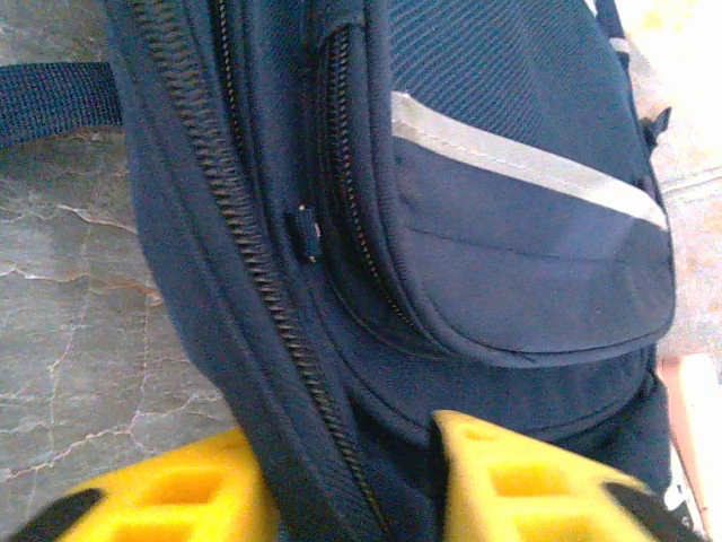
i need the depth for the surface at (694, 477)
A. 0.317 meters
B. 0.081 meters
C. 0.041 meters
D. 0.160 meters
A
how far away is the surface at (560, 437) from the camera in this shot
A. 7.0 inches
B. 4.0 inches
A
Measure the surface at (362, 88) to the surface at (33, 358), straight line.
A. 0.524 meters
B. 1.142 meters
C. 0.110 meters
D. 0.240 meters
C
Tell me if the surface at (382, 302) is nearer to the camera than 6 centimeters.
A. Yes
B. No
B
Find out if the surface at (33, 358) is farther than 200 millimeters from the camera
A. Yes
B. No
B
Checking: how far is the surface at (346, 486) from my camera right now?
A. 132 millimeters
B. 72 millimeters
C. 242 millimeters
B
